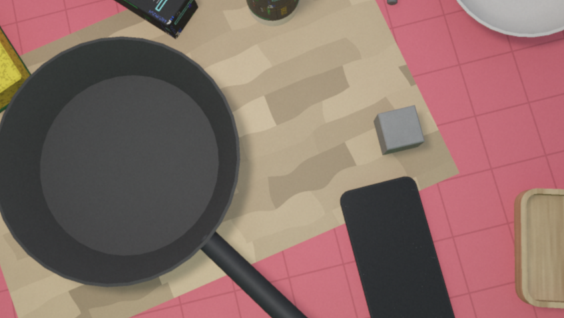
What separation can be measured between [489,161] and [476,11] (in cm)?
15.2

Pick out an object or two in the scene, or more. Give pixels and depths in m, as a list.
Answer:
- pan (124, 169): 0.551 m
- cube (398, 130): 0.511 m

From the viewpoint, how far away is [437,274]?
20.40 inches

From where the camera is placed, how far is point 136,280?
0.494m

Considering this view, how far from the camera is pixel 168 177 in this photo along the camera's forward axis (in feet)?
1.796

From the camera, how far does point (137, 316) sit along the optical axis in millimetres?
534

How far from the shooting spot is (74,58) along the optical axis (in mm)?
535

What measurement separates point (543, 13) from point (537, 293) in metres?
0.278

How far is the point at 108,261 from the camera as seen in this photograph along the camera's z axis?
20.79 inches

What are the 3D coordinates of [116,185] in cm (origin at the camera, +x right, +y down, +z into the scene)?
(-16.9, 2.7, 54.9)

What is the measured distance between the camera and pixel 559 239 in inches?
20.60

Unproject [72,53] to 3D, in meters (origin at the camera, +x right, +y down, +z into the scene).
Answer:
(-0.207, -0.104, 0.530)

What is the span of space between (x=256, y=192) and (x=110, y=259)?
158 millimetres

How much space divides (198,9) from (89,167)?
201 mm

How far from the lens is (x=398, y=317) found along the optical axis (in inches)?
20.24
